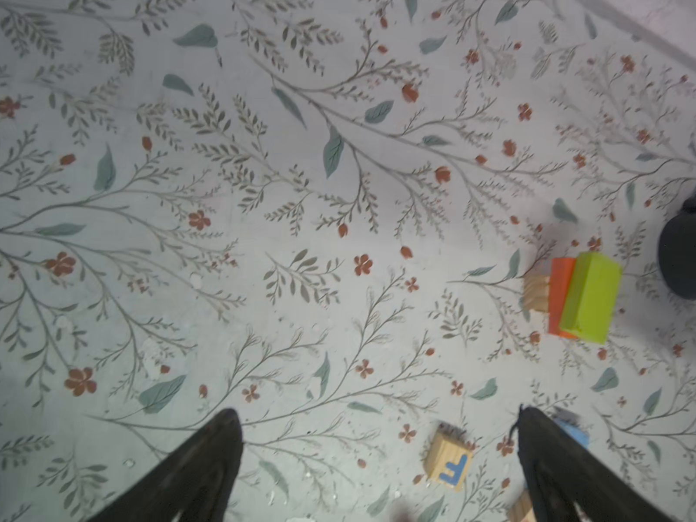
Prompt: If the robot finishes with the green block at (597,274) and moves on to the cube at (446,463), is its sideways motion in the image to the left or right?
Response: left

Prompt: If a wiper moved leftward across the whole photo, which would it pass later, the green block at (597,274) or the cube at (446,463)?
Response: the cube

